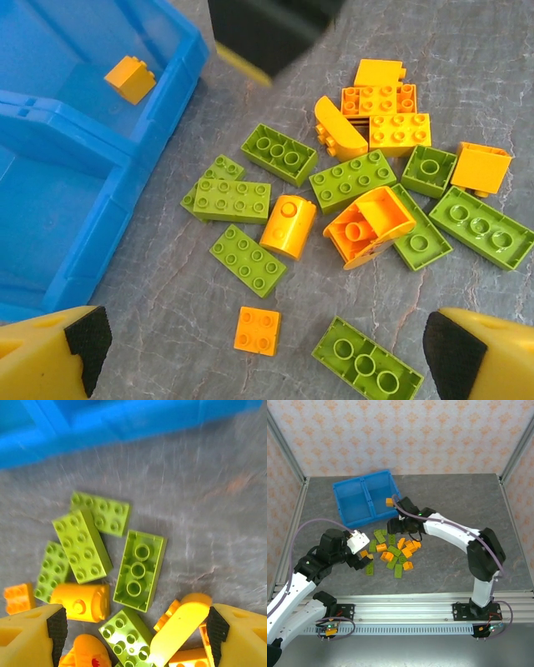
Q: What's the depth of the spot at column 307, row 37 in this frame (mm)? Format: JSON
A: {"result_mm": 140}
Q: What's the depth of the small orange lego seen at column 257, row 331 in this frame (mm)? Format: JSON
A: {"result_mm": 250}
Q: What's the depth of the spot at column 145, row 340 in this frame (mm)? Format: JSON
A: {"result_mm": 279}
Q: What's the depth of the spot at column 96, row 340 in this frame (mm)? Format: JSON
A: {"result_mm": 87}
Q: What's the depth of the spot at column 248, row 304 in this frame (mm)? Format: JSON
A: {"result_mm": 269}
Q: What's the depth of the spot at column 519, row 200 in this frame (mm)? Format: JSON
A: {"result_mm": 247}
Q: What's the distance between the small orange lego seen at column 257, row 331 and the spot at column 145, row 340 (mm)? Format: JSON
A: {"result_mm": 103}
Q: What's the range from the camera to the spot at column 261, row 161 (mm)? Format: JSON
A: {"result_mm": 296}
